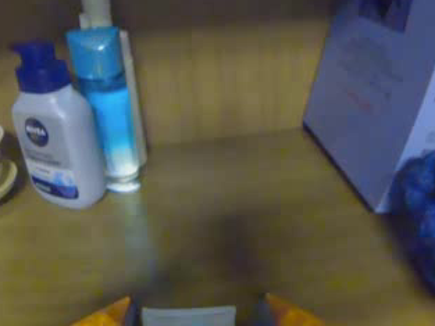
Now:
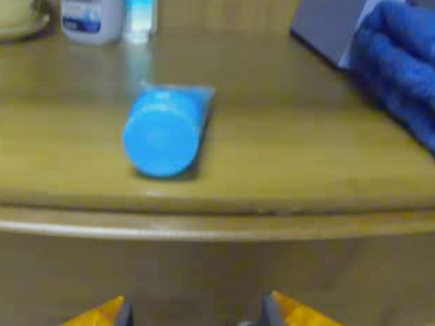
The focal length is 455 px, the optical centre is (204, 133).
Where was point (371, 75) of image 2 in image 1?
[423, 258]
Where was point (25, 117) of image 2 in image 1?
out of view
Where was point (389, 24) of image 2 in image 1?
out of view
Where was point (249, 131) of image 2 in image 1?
out of view
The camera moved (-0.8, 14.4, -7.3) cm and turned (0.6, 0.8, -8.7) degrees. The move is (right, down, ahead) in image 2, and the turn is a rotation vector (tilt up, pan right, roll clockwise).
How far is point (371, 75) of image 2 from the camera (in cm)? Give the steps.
Same point in image 1: (423, 258)
Lens distortion: too large to triangulate
Depth by eye ≈ 29.6 cm
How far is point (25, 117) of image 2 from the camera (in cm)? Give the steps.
Same point in image 1: out of view, so can't triangulate
Depth by eye ≈ 23.6 cm
